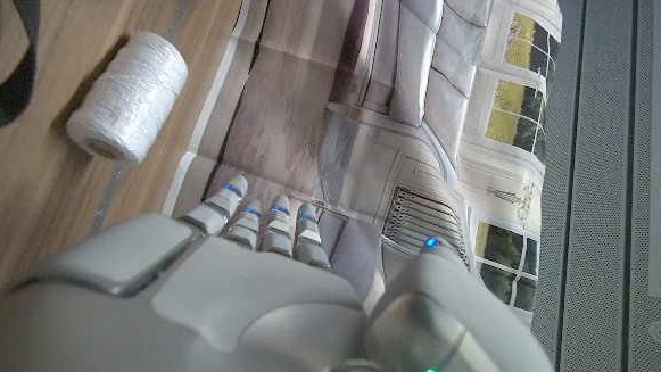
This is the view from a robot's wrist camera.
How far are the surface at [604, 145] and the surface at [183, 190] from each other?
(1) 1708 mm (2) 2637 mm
(1) 1708 mm
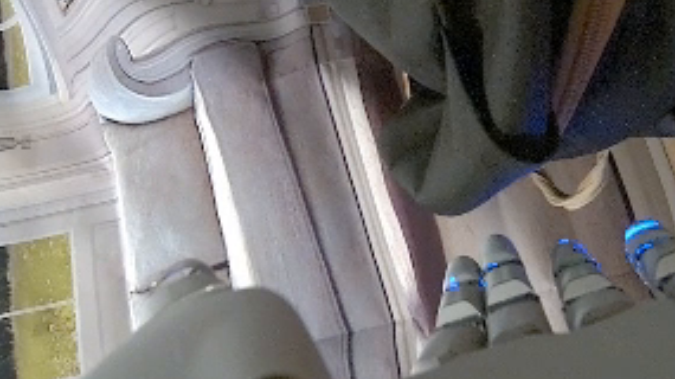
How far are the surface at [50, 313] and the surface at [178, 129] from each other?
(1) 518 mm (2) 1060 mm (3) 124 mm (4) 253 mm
(4) 253 mm
